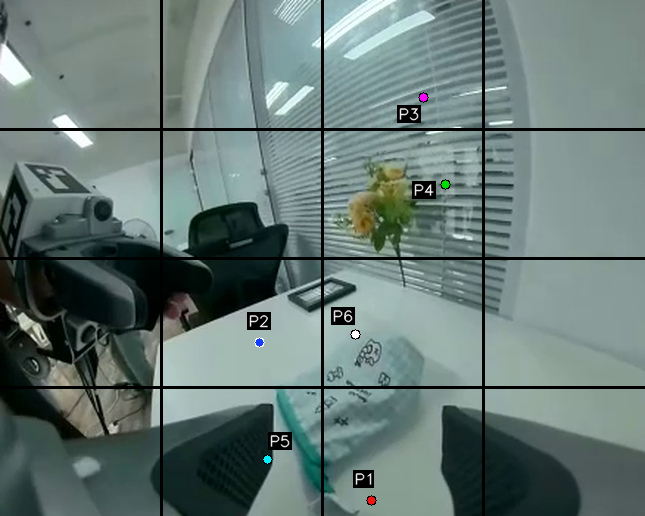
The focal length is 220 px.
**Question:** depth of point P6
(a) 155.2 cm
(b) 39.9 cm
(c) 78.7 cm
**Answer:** (b)

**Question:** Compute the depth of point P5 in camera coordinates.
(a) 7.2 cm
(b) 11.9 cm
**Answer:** (a)

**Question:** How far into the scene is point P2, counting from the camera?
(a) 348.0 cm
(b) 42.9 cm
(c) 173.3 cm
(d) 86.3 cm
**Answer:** (b)

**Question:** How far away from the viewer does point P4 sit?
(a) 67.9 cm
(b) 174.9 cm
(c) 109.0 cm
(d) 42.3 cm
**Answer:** (d)

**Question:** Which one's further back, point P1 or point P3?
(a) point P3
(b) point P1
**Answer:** (a)

